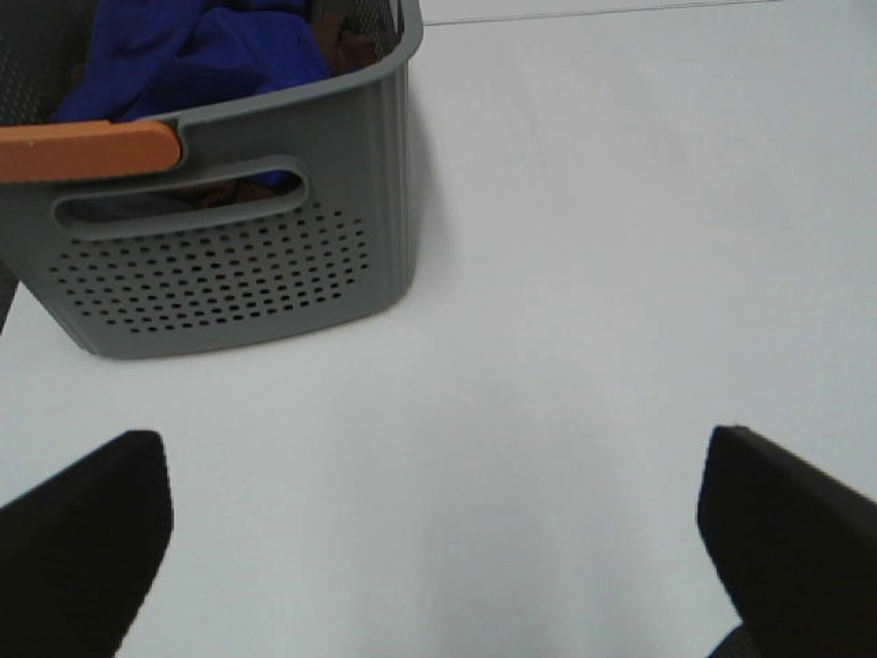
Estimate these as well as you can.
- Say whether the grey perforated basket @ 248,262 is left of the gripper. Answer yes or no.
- Yes
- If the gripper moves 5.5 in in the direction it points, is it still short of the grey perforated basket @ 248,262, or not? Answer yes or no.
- Yes
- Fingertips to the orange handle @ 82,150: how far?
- It's 0.25 m.
